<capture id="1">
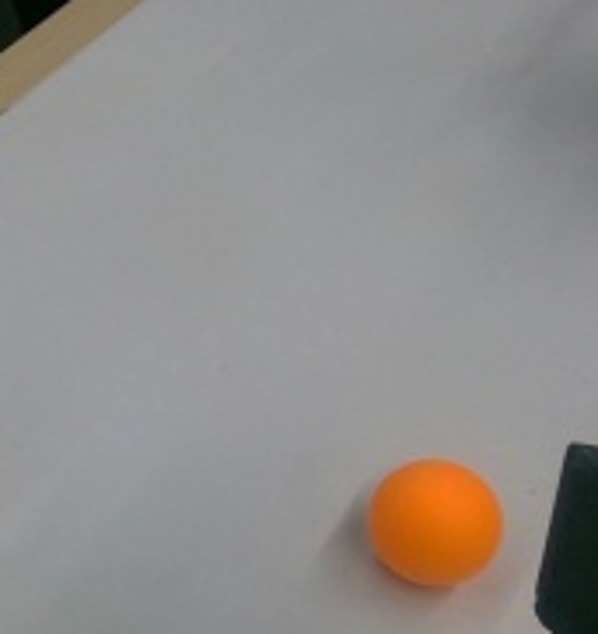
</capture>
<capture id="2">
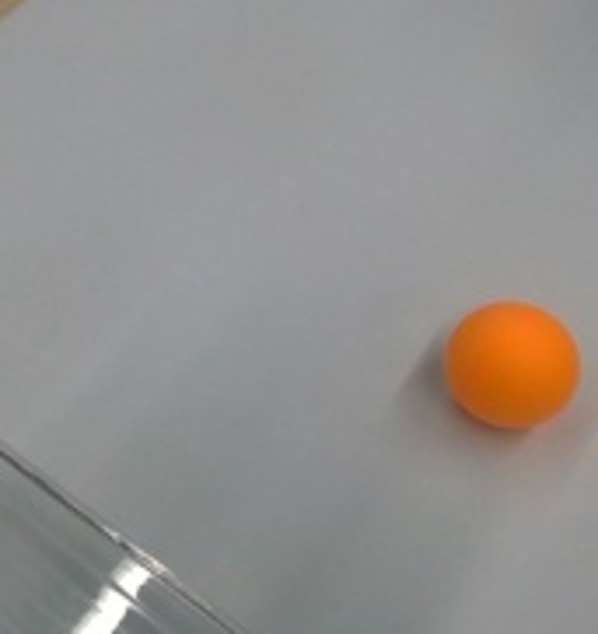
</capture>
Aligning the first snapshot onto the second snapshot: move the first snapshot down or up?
up
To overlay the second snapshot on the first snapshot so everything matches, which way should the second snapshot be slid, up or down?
down
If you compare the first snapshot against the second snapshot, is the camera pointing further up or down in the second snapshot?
down
